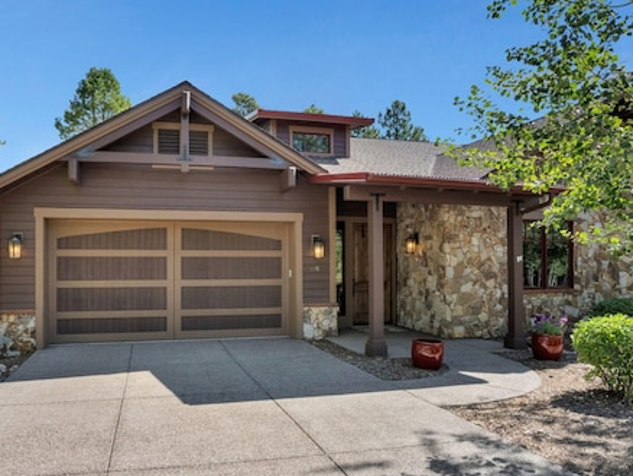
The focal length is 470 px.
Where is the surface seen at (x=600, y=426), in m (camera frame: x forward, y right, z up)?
(4.84, 2.72, -1.83)

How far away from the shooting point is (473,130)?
551cm

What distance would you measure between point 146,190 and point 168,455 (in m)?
5.88

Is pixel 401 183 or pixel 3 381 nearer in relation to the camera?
pixel 3 381

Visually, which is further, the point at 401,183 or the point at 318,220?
the point at 318,220

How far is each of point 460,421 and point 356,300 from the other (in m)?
6.33

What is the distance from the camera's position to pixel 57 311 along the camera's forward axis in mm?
8210

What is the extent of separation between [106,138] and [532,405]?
7418 mm

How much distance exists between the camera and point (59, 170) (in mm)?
8059

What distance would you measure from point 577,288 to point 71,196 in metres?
10.8

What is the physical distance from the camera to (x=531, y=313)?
35.4ft

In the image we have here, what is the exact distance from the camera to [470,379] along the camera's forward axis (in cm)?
654

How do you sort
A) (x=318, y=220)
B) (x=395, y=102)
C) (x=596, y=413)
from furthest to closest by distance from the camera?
(x=395, y=102) > (x=318, y=220) > (x=596, y=413)

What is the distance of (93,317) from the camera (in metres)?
8.42

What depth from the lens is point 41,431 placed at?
13.3ft

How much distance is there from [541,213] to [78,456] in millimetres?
10174

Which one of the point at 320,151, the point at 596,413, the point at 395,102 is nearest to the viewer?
the point at 596,413

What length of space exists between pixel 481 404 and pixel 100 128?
7.09 metres

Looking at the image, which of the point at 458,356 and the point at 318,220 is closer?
the point at 458,356

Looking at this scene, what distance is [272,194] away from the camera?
367 inches

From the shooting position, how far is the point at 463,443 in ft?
13.6

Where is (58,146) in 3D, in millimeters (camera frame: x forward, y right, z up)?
(7587, -4316, 1521)

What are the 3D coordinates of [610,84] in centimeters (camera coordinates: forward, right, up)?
(418, 235, 122)
